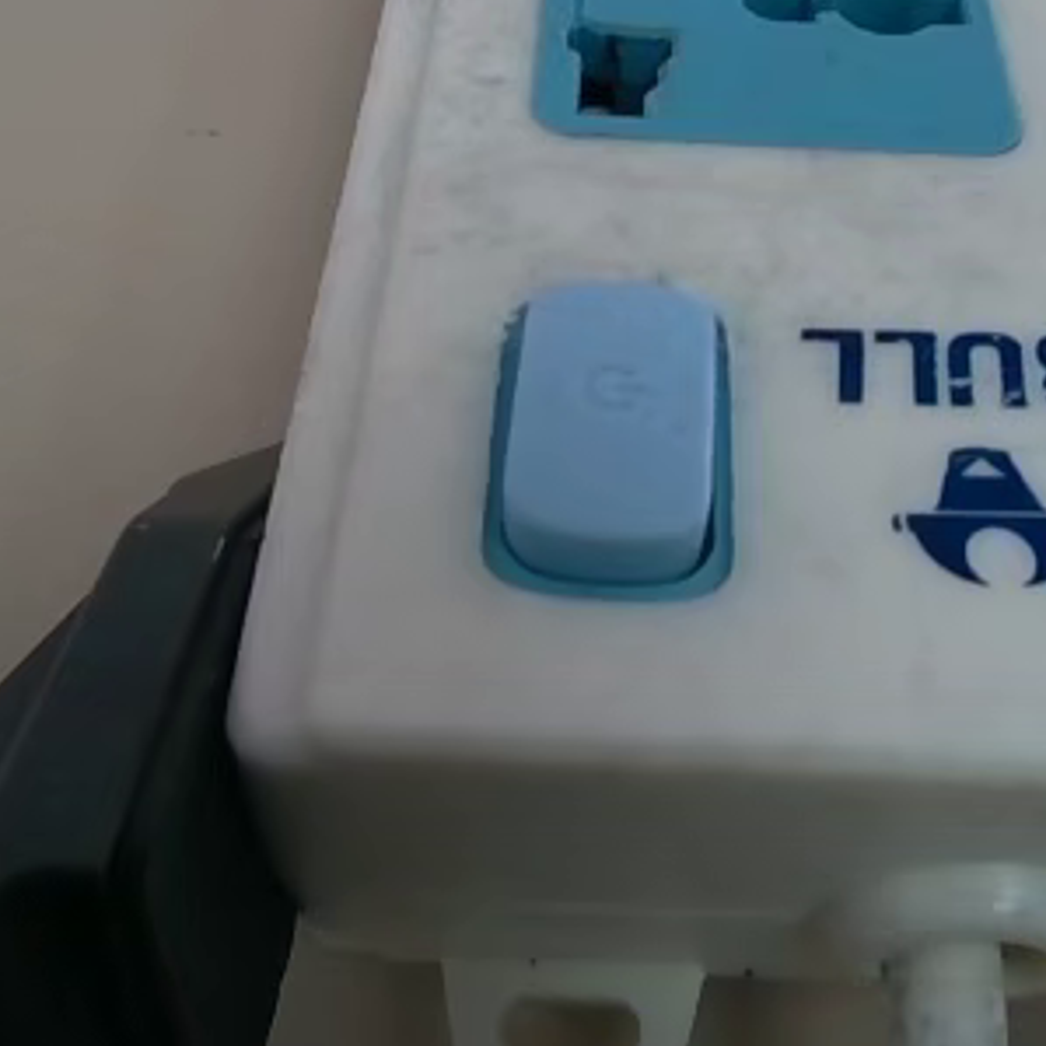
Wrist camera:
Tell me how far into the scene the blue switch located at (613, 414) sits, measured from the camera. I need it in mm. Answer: 72 millimeters
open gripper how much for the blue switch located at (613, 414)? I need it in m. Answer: 0.011 meters
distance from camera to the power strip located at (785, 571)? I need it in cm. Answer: 6.9 centimeters
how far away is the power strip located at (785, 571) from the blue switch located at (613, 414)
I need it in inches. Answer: 0.5 inches
